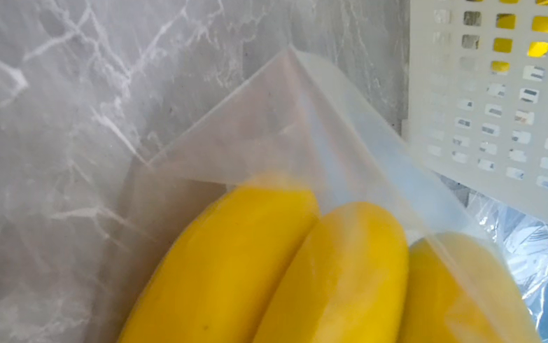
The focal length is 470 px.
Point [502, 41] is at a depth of 25.0 cm.
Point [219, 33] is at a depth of 14.4 cm.
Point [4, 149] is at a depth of 8.8 cm.
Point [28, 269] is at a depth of 9.5 cm.
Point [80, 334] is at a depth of 11.1 cm.
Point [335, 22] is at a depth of 21.0 cm.
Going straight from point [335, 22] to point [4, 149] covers 15.3 cm.
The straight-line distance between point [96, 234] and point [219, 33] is 6.8 cm.
